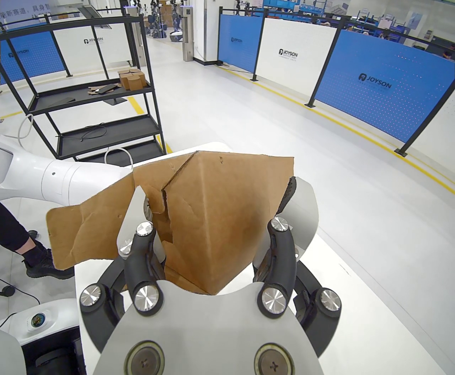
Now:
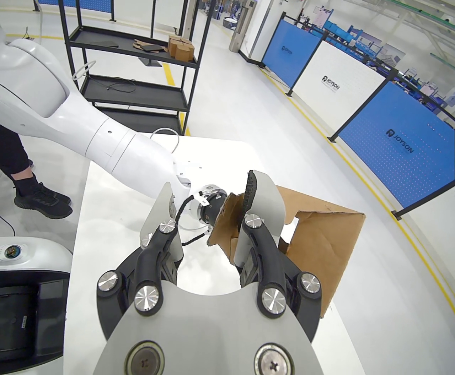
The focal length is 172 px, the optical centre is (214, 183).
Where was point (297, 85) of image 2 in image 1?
[258, 67]
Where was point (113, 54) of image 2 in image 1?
[78, 107]
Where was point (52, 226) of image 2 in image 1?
[71, 285]
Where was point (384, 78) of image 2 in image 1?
[335, 29]
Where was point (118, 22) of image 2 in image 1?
[75, 76]
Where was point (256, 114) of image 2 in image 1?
[230, 110]
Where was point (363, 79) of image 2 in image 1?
[317, 37]
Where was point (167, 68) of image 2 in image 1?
[133, 100]
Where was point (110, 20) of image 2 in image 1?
[66, 77]
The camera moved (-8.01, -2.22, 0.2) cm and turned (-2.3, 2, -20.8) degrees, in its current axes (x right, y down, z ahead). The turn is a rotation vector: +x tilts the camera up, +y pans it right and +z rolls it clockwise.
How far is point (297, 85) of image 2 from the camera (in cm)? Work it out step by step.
In image 1: (258, 67)
Lens distortion: too large to triangulate
Depth by eye ≈ 302.7 cm
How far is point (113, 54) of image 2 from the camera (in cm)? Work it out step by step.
In image 1: (78, 107)
Lens distortion: too large to triangulate
Depth by eye ≈ 221.1 cm
